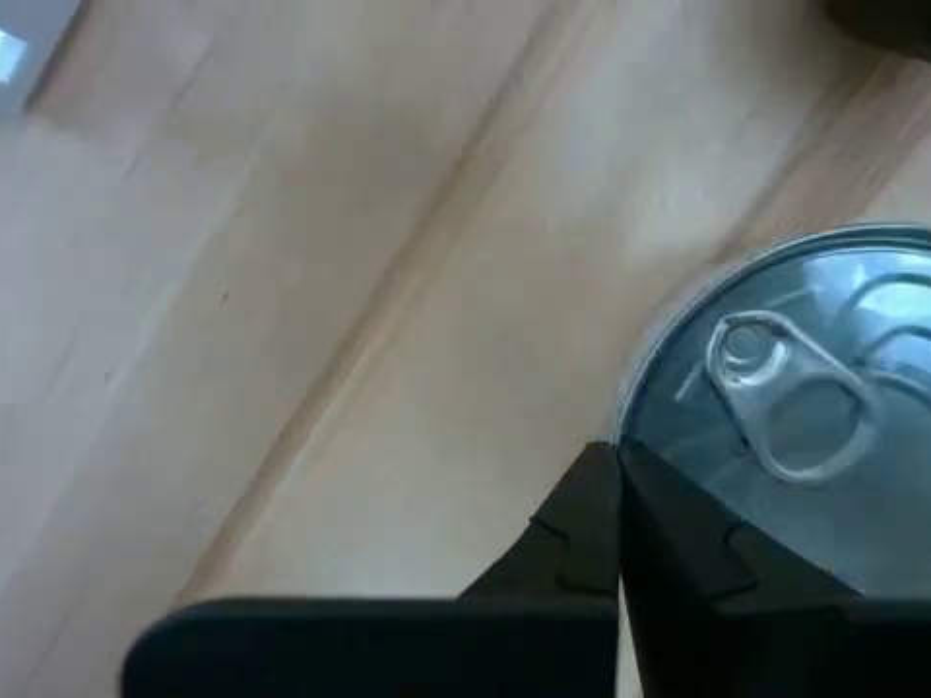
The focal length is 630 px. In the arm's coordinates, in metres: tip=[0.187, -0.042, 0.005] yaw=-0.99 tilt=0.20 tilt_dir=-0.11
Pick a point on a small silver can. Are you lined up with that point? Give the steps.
Small silver can: at (877, 417)
Spot straight below the gripper: (596, 426)
Error right in the image ≈ 0.048 m
Error up in the image ≈ 0.006 m
Image right, in the arm's axes = (cos(yaw), sin(yaw)) = (cos(-0.99), sin(-0.99)) = (0.549, -0.836)
Image up, in the arm's axes = (-sin(yaw), cos(yaw)) = (0.836, 0.549)
Move = error right × image right + error up × image up = 0.048 × (0.549, -0.836) + 0.006 × (0.836, 0.549) = (0.031, -0.037) m
New position = tip + move = (0.187, -0.042) + (0.031, -0.037) = (0.218, -0.079) m
Length of the move = √(0.031² + (-0.037)²) = 0.048 m
Lined up (within 0.02 m)? 0.048 ≥ 0.02, so no
